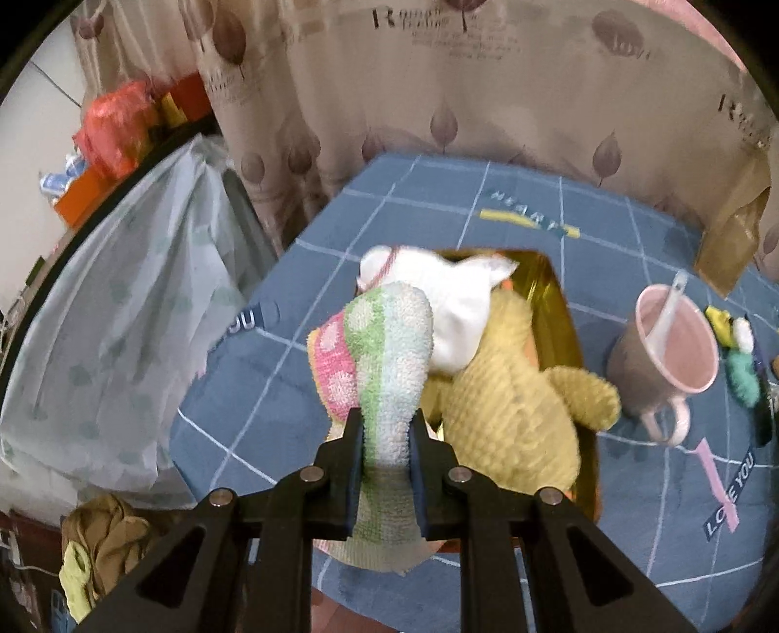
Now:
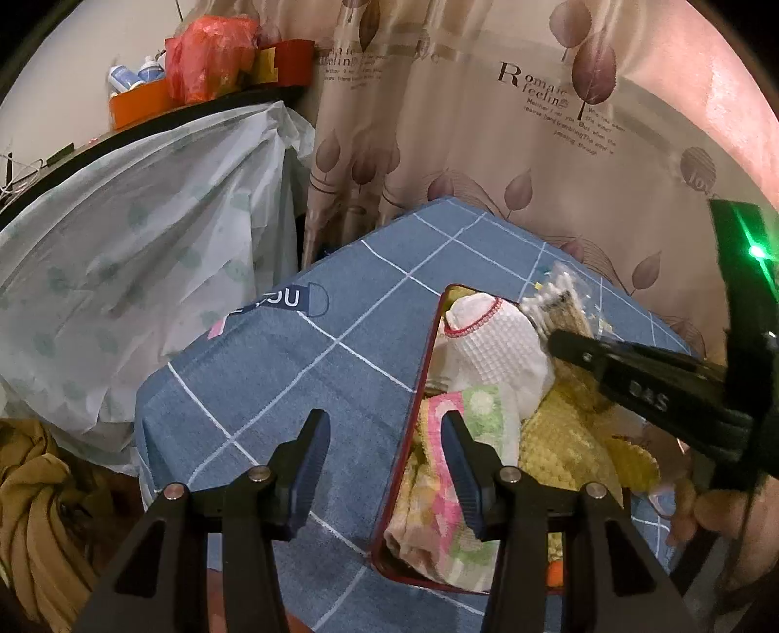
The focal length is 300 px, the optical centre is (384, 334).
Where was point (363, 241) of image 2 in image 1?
[298, 240]
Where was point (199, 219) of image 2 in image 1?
[174, 268]
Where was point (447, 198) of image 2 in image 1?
[378, 157]
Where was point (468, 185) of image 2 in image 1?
[394, 136]
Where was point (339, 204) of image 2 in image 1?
[293, 199]
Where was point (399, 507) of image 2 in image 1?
hidden
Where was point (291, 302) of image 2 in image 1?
[248, 324]
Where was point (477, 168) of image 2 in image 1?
[395, 117]
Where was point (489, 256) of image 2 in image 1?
[427, 202]
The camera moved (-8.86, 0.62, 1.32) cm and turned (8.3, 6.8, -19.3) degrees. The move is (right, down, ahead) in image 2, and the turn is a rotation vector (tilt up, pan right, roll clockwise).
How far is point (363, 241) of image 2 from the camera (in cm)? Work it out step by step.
Match in image 1: (298, 240)
Lens distortion: small
Corrected for the turn = (298, 240) rotated by (-8.3, -6.8, 19.3) degrees = (292, 254)
Shift in x = 292 - 363 = -71 px
Pixels from centre = 292 - 384 = -92 px
Depth = (focal length * move right - pixels from centre * move ahead) / shift = (300 * (-8.86) - (-92) * 1.32) / (-71) = (-2658 - (-121.44)) / (-71) = -2536.56 / (-71) = 35.7 cm
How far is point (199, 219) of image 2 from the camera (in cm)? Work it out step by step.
Match in image 1: (174, 268)
Lens distortion: too large to triangulate
Estimated depth: about 49.4 cm
